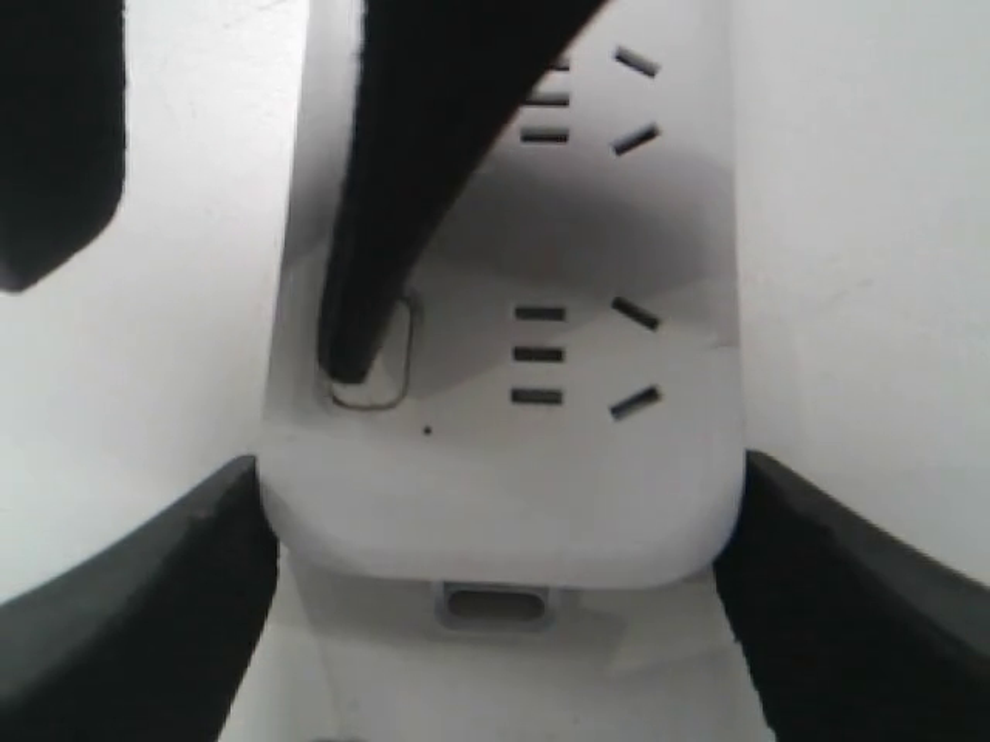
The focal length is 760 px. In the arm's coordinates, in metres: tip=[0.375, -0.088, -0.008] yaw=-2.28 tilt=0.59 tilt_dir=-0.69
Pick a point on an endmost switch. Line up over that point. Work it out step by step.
Endmost switch: pixel (396, 379)
Spot straight below the gripper: (502, 539)
Error right in the picture: about -0.015 m
Error up in the picture: about 0.022 m
Picture right, in the arm's axes = (cos(yaw), sin(yaw)) = (cos(-2.28), sin(-2.28)) = (-0.651, -0.759)
Picture up, in the arm's axes = (-sin(yaw), cos(yaw)) = (0.759, -0.651)
Move = error right * picture right + error up * picture up = -0.015 * (-0.651, -0.759) + 0.022 * (0.759, -0.651) = (0.026, -0.003) m
Goal = tip + move = (0.375, -0.088) + (0.026, -0.003) = (0.401, -0.091) m
Distance to move = sqrt(0.026^2 + (-0.003)^2) = 0.026 m
Lined up before moving (within 0.02 m)? 0.026 >= 0.02, so no
